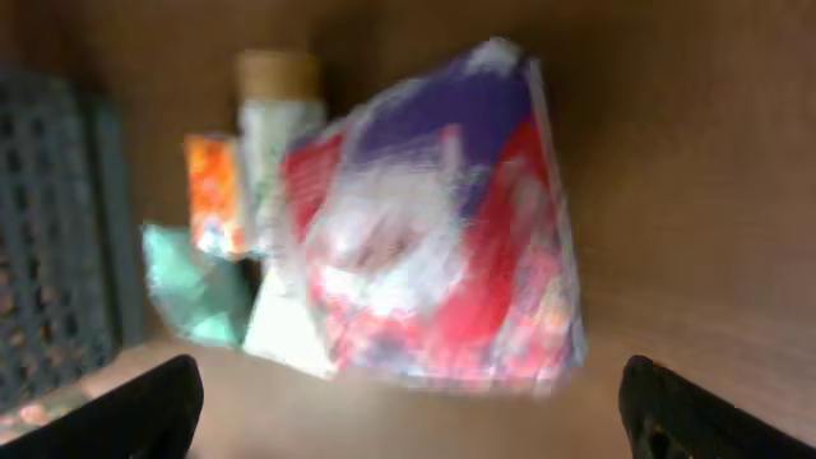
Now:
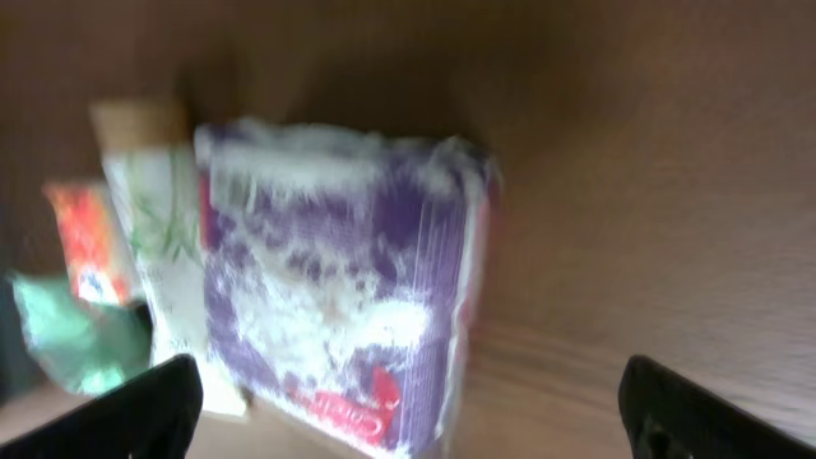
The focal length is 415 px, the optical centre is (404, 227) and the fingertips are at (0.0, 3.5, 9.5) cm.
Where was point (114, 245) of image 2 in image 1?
[238, 199]
